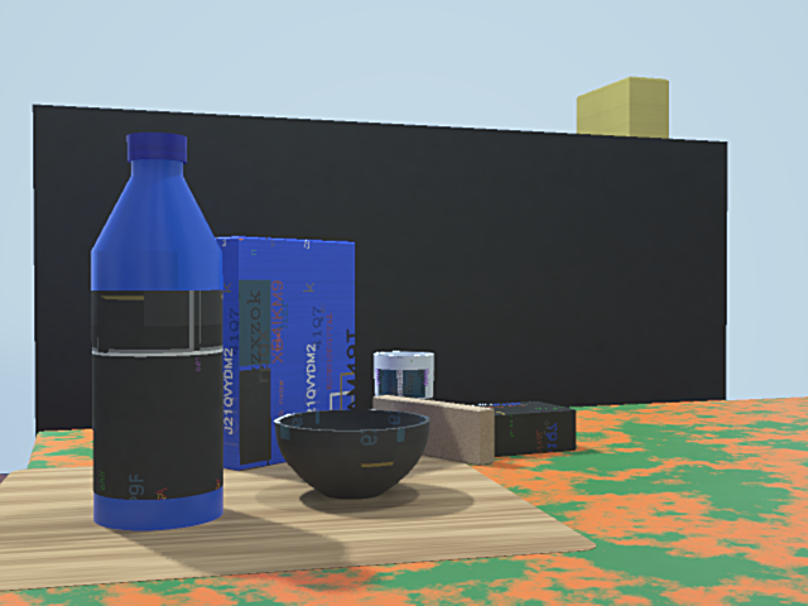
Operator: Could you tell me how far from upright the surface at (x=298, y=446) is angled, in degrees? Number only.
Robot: 12
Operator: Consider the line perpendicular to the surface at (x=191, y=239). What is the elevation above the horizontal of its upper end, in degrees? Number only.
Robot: 27
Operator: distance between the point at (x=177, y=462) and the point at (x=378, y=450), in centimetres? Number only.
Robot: 10.6
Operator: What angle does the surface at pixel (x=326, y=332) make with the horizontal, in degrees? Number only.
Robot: 90
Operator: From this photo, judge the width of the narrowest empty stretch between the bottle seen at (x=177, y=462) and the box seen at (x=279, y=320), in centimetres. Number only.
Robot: 8.5
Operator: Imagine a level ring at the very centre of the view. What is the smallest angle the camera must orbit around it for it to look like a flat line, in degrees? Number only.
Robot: 1
